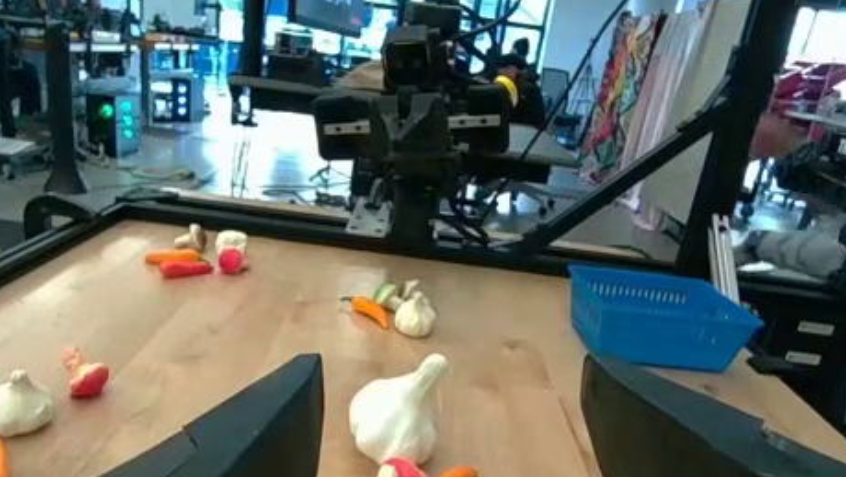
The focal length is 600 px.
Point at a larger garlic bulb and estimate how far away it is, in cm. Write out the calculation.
Pixel: (392, 404)
Endpoints: (352, 400), (436, 413)
Size in pixels = sqrt((436 - 352)^2 + (413 - 400)^2) = 85 px
Real size ≈ 5.2 cm
Distance = focal length * real size / size in pixels = 600 * 5.2 / 85 = 36.7 cm
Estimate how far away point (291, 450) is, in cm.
8.6
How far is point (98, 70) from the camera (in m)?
4.304
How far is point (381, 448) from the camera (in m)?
0.349
